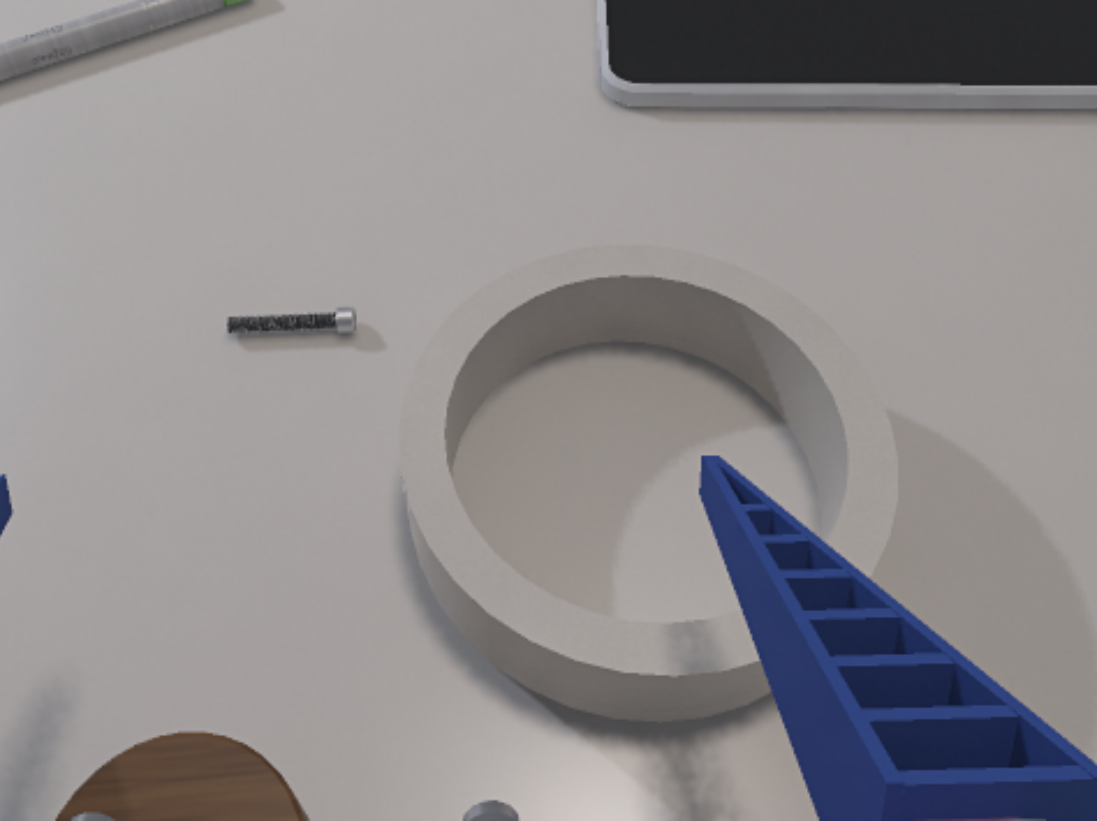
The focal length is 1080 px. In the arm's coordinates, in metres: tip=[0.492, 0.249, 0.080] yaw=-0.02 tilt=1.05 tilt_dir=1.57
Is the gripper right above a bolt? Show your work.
Bolt: pixel (297, 322)
Going straight down, the gripper lands at: (388, 623)
Gap right in the image: about -0.021 m
Gap up in the image: about 0.072 m
Image right, in the arm's axes = (cos(yaw), sin(yaw)) = (cos(-0.02), sin(-0.02)) = (1.000, -0.020)
Image up, in the arm's axes = (-sin(yaw), cos(yaw)) = (0.020, 1.000)
Move = gap right * image right + gap up * image up = -0.021 * (1.000, -0.020) + 0.072 * (0.020, 1.000) = (-0.020, 0.072) m
New position = tip + move = (0.492, 0.249) + (-0.020, 0.072) = (0.472, 0.321) m
Length of the move = sqrt((-0.020)^2 + 0.072^2) = 0.075 m
Lined up (within 0.02 m)? 0.075 >= 0.02, so no
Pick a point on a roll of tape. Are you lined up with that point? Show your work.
Roll of tape: pixel (663, 315)
Going straight down, the gripper lands at: (388, 623)
Gap right in the image: about 0.062 m
Gap up in the image: about 0.063 m
Image right, in the arm's axes = (cos(yaw), sin(yaw)) = (cos(-0.02), sin(-0.02)) = (1.000, -0.020)
Image up, in the arm's axes = (-sin(yaw), cos(yaw)) = (0.020, 1.000)
Move = gap right * image right + gap up * image up = 0.062 * (1.000, -0.020) + 0.063 * (0.020, 1.000) = (0.063, 0.062) m
New position = tip + move = (0.492, 0.249) + (0.063, 0.062) = (0.555, 0.311) m
Length of the move = sqrt(0.063^2 + 0.062^2) = 0.088 m
Lined up (within 0.02 m)? 0.088 >= 0.02, so no
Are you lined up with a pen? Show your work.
Pen: pixel (89, 33)
Going straight down, the gripper lands at: (388, 623)
Gap right in the image: about -0.091 m
Gap up in the image: about 0.181 m
Image right, in the arm's axes = (cos(yaw), sin(yaw)) = (cos(-0.02), sin(-0.02)) = (1.000, -0.020)
Image up, in the arm's axes = (-sin(yaw), cos(yaw)) = (0.020, 1.000)
Move = gap right * image right + gap up * image up = -0.091 * (1.000, -0.020) + 0.181 * (0.020, 1.000) = (-0.087, 0.183) m
New position = tip + move = (0.492, 0.249) + (-0.087, 0.183) = (0.405, 0.432) m
Length of the move = sqrt((-0.087)^2 + 0.183^2) = 0.203 m
Lined up (within 0.02 m)? 0.203 >= 0.02, so no
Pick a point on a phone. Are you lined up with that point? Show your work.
Phone: pixel (869, 24)
Going straight down, the gripper lands at: (388, 623)
Gap right in the image: about 0.136 m
Gap up in the image: about 0.165 m
Image right, in the arm's axes = (cos(yaw), sin(yaw)) = (cos(-0.02), sin(-0.02)) = (1.000, -0.020)
Image up, in the arm's axes = (-sin(yaw), cos(yaw)) = (0.020, 1.000)
Move = gap right * image right + gap up * image up = 0.136 * (1.000, -0.020) + 0.165 * (0.020, 1.000) = (0.139, 0.162) m
New position = tip + move = (0.492, 0.249) + (0.139, 0.162) = (0.631, 0.411) m
Length of the move = sqrt(0.139^2 + 0.162^2) = 0.213 m
Lined up (within 0.02 m)? 0.213 >= 0.02, so no
